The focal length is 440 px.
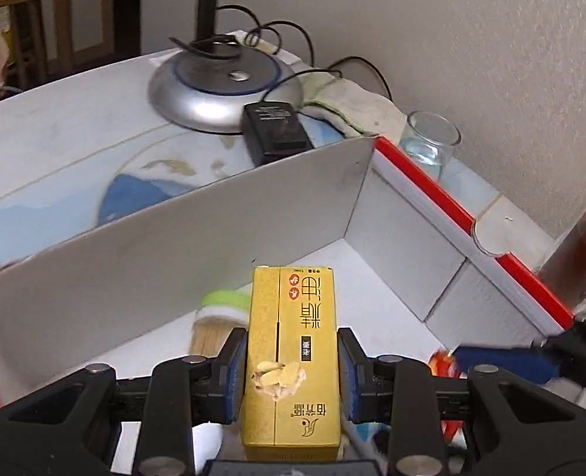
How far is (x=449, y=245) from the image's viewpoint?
27.9 centimetres

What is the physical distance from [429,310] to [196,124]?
29.4cm

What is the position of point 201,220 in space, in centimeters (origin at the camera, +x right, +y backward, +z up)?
(-5.2, -24.8, 1.0)

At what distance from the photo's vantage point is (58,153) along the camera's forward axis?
0.392 m

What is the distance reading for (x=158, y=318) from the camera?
0.284m

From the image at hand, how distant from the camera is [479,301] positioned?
27.3 cm

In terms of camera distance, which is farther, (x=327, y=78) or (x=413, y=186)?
(x=327, y=78)

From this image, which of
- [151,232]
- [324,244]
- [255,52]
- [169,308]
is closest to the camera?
[151,232]

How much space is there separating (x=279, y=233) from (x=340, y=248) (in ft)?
0.258

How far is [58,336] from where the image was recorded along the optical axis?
0.748 feet

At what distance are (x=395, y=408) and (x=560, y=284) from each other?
32.6 cm

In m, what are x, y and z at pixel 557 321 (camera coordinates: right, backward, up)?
(0.158, -0.225, -0.050)

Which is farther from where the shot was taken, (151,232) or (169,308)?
(169,308)

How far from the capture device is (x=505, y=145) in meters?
0.503

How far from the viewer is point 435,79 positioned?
0.531 m

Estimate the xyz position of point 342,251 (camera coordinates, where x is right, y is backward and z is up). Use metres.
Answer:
(0.041, -0.365, -0.011)

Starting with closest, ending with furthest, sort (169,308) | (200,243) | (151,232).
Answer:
(151,232) → (200,243) → (169,308)

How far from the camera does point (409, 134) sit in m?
0.375

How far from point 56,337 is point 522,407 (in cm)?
23.9

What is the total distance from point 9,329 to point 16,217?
0.177 m

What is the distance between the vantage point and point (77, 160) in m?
0.390

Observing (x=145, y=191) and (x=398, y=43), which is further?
(x=398, y=43)

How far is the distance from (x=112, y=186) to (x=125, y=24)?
2.289 m
